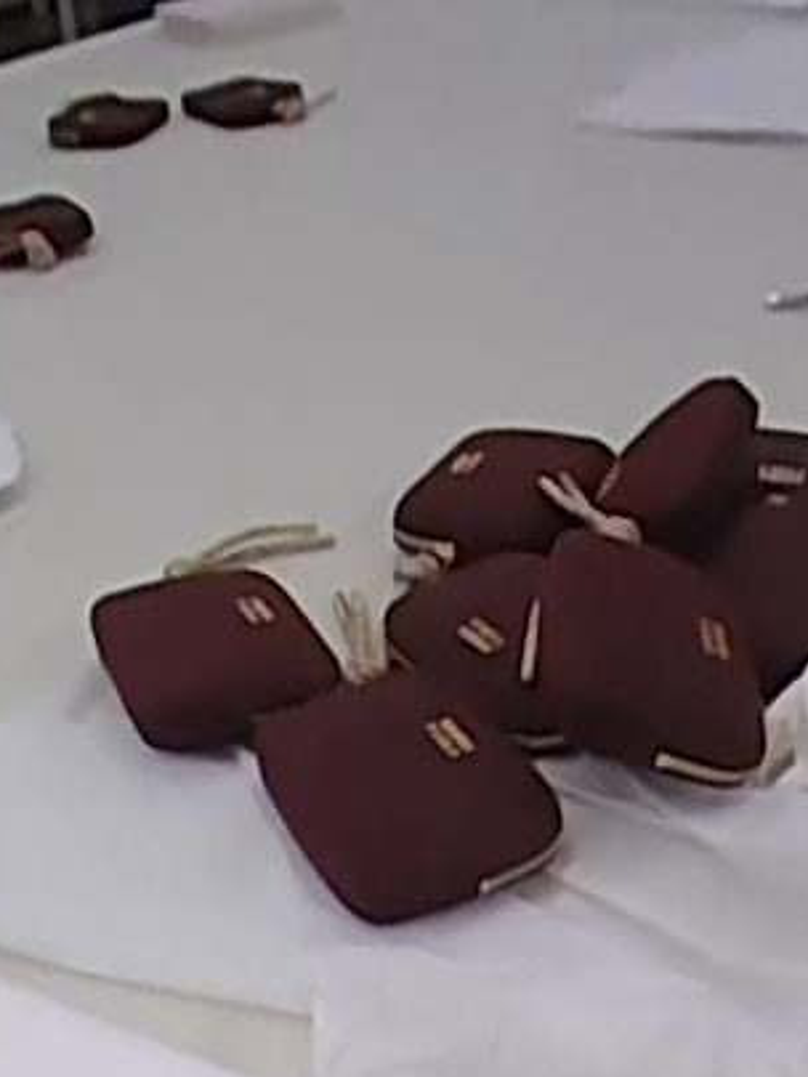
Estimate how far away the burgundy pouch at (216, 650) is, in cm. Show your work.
Edges: (122, 704), (303, 611)
Real span ≈ 8.4 cm
Span in pixels = √((303 − 122)² + (704 − 611)²) = 203 px
Focal length ≈ 1660 px
Distance = focal length × real span / span in pixels = 1660 × 8.4 / 203 = 68.7 cm
